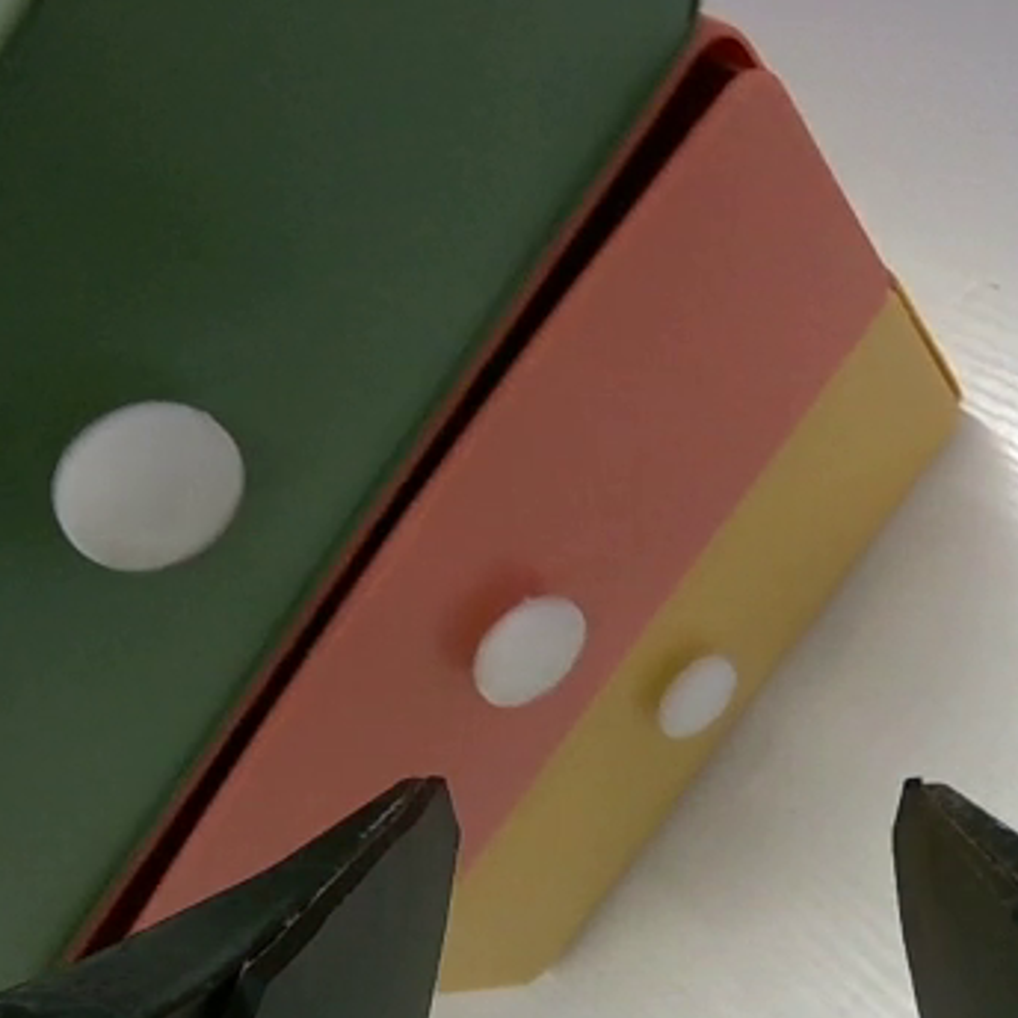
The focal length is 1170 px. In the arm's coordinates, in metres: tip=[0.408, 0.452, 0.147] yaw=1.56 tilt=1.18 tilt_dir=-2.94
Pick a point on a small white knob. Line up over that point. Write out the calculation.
Small white knob: pixel (531, 649)
Where the gripper would land: (950, 878)
Offset right in the picture ~ -0.051 m
Offset up in the picture ~ 0.037 m
Picture right, in the arm's axes = (cos(yaw), sin(yaw)) = (cos(1.56), sin(1.56)) = (0.011, 1.000)
Picture up, in the arm's axes = (-sin(yaw), cos(yaw)) = (-1.000, 0.011)
Move = offset right * picture right + offset up * picture up = -0.051 * (0.011, 1.000) + 0.037 * (-1.000, 0.011) = (-0.038, -0.051) m
Goal = tip + move = (0.408, 0.452) + (-0.038, -0.051) = (0.370, 0.401) m
Length of the move = sqrt((-0.038)**2 + (-0.051)**2) = 0.064 m
Lined up before moving (within 0.02 m)? 0.064 >= 0.02, so no
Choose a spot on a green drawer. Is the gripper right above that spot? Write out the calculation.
Green drawer: pixel (253, 181)
Where the gripper would land: (950, 878)
Offset right in the picture ~ -0.025 m
Offset up in the picture ~ 0.066 m
Picture right, in the arm's axes = (cos(yaw), sin(yaw)) = (cos(1.56), sin(1.56)) = (0.011, 1.000)
Picture up, in the arm's axes = (-sin(yaw), cos(yaw)) = (-1.000, 0.011)
Move = offset right * picture right + offset up * picture up = -0.025 * (0.011, 1.000) + 0.066 * (-1.000, 0.011) = (-0.066, -0.024) m
Goal = tip + move = (0.408, 0.452) + (-0.066, -0.024) = (0.342, 0.428) m
Length of the move = sqrt((-0.066)**2 + (-0.024)**2) = 0.070 m
Lined up (within 0.02 m)? 0.070 >= 0.02, so no
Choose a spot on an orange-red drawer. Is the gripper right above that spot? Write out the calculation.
Orange-red drawer: pixel (741, 279)
Where the gripper would land: (950, 878)
Offset right in the picture ~ -0.002 m
Offset up in the picture ~ 0.095 m
Picture right, in the arm's axes = (cos(yaw), sin(yaw)) = (cos(1.56), sin(1.56)) = (0.011, 1.000)
Picture up, in the arm's axes = (-sin(yaw), cos(yaw)) = (-1.000, 0.011)
Move = offset right * picture right + offset up * picture up = -0.002 * (0.011, 1.000) + 0.095 * (-1.000, 0.011) = (-0.095, -0.001) m
Goal = tip + move = (0.408, 0.452) + (-0.095, -0.001) = (0.313, 0.451) m
Length of the move = sqrt((-0.095)**2 + (-0.001)**2) = 0.095 m
Lined up (within 0.02 m)? 0.095 >= 0.02, so no
